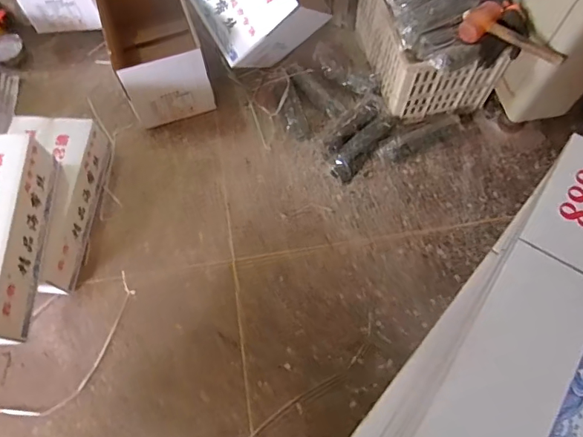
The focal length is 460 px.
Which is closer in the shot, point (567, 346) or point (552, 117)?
point (567, 346)

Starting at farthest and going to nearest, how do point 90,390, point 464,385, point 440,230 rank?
1. point 440,230
2. point 90,390
3. point 464,385

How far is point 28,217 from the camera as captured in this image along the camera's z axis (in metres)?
1.204

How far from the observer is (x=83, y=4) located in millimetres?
1644

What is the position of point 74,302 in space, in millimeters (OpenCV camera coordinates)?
(-685, 263, 1408)

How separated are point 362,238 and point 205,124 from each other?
2.404ft

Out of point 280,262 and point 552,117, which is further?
point 552,117

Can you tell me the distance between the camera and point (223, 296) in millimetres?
1412

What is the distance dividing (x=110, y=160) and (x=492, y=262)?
130.4 cm

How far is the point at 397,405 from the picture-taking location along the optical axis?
75.4cm

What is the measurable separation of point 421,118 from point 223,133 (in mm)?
738

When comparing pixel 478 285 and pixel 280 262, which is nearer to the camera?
pixel 478 285

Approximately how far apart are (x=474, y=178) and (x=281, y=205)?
26.98 inches

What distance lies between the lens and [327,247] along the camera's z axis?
1505mm

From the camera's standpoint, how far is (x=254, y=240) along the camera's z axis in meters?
1.506

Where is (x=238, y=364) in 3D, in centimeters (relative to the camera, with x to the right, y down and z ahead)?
(-15.9, 42.0, 133.0)

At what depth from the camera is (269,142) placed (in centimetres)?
165.8

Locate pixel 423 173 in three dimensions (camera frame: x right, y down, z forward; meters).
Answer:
(0.460, -0.160, 1.637)

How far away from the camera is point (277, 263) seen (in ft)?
4.856

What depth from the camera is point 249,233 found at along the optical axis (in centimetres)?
151.5

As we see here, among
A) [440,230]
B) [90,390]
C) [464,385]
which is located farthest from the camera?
[440,230]

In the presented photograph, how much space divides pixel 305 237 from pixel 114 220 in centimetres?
64.9

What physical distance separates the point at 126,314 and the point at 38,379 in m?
0.303
